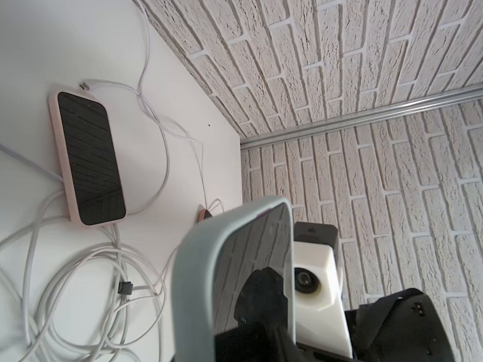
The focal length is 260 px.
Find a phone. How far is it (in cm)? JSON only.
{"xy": [87, 155], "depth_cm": 31.3}
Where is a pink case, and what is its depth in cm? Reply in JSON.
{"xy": [82, 94], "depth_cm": 33.1}
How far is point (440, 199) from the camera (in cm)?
69.6
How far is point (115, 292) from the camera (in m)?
0.340
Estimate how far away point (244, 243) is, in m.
0.099
